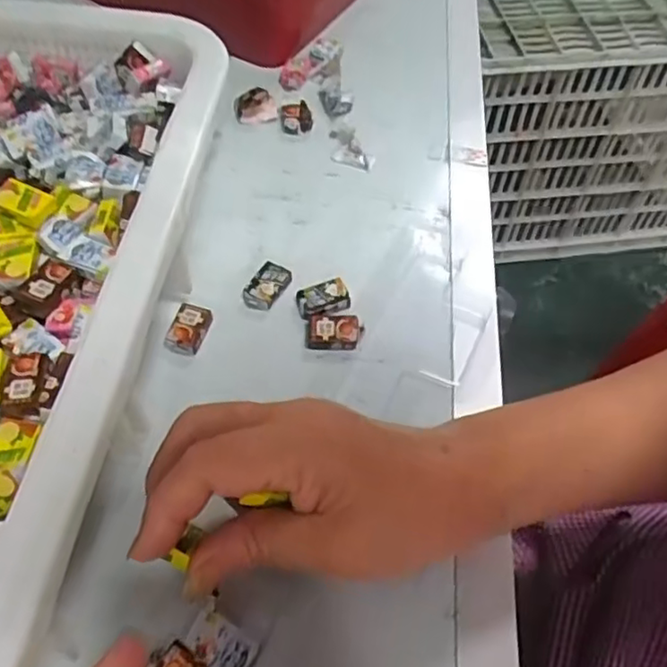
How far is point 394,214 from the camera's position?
392 mm

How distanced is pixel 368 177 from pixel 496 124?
68.3 centimetres

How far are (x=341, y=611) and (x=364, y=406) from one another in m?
0.099

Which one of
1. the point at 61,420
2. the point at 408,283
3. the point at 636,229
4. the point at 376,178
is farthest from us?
the point at 636,229

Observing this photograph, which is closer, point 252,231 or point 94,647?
point 94,647

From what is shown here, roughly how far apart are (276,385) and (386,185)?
0.506 feet

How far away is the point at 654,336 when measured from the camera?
716 millimetres

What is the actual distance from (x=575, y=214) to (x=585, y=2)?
0.357m

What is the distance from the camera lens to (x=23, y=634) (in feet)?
0.642

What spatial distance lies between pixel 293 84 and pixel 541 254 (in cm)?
92.8

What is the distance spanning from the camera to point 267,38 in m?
0.451

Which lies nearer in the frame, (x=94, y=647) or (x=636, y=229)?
(x=94, y=647)

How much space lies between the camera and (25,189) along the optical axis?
0.989 feet

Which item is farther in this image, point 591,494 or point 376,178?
point 376,178

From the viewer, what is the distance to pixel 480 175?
1.321 ft

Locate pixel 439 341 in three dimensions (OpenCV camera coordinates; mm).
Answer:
(55, 4, 335)

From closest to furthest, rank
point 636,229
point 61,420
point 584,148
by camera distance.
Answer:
1. point 61,420
2. point 584,148
3. point 636,229

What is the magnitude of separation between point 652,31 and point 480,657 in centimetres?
106.4

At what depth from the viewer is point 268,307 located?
34.2 cm

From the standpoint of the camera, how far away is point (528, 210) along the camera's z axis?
3.873ft

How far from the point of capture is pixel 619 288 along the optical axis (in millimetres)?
1245

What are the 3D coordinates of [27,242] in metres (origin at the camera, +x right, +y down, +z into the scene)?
(-0.140, -0.042, 0.296)

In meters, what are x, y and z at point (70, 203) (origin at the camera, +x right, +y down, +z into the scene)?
(-0.126, -0.062, 0.309)
